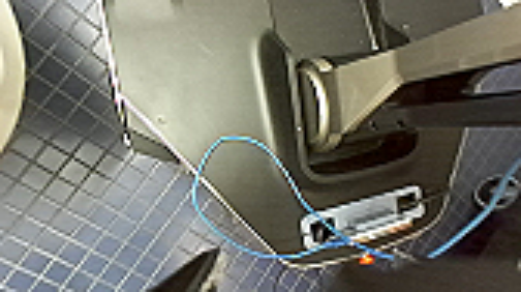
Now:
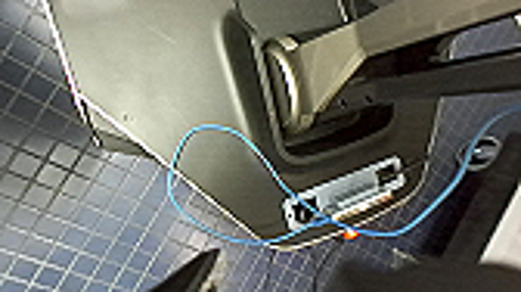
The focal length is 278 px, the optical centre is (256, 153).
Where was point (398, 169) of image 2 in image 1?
[418, 198]
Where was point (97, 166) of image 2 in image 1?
[118, 167]
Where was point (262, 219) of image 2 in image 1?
[279, 233]
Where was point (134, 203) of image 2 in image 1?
[149, 207]
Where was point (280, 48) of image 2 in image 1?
[314, 68]
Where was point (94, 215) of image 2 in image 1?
[109, 215]
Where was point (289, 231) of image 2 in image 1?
[305, 249]
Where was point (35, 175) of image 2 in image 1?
[60, 170]
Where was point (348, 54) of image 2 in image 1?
[385, 79]
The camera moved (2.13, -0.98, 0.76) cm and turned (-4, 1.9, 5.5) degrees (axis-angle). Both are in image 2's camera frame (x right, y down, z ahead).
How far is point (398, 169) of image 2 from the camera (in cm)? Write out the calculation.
Match in image 1: (418, 198)
Lens distortion: small
Without the rotation = (418, 198) rotated by (4, -1.9, -5.5) degrees = (407, 163)
Parallax in x = 407 − 398 = 9 px, too small to triangulate
Estimated depth ≈ 46.1 cm
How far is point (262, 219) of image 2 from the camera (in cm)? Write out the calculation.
Match in image 1: (279, 233)
Lens distortion: small
Without the rotation = (279, 233) rotated by (4, -1.9, -5.5) degrees = (276, 210)
Parallax in x = 276 − 262 = 14 px
Pixels from centre = 276 − 256 = 20 px
Depth = (focal length × move right − pixels from centre × move ahead) / parallax = (278 × 2.13 − 20 × 0.76) / 14 = (592.14 − 15.2) / 14 = 576.94 / 14 = 41.2 cm
